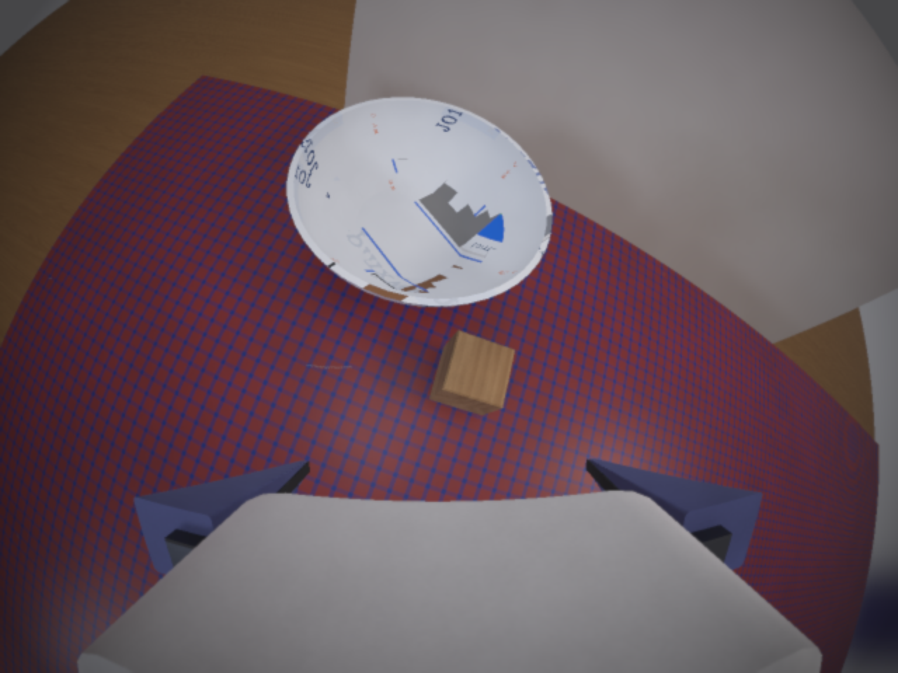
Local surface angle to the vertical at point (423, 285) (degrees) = 43
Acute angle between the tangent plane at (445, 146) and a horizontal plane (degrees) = 54
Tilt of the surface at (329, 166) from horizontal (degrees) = 55
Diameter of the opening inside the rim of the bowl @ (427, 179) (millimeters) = 142
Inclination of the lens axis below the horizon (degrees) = 66
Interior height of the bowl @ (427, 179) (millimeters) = 49
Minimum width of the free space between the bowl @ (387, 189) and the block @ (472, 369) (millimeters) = 14
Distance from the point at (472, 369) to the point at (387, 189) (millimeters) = 139
